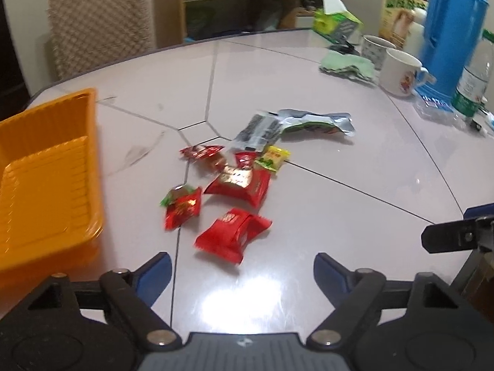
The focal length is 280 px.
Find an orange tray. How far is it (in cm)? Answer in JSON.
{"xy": [26, 216], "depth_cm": 27.5}
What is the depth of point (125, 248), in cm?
26.5
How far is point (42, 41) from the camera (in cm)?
95.2
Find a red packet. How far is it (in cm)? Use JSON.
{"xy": [248, 185], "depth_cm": 29.0}
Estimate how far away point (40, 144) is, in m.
0.346
